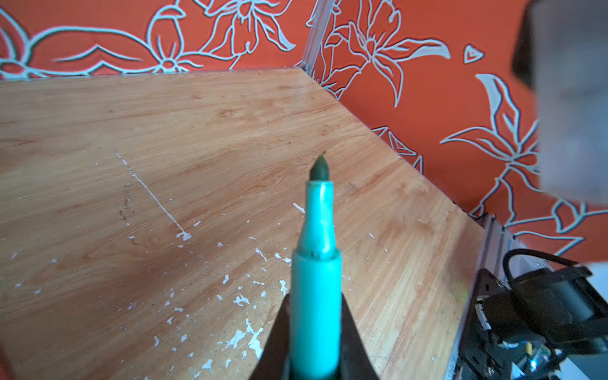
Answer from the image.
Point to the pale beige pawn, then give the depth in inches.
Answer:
no pale beige pawn in view
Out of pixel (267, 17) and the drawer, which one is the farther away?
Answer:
not in view
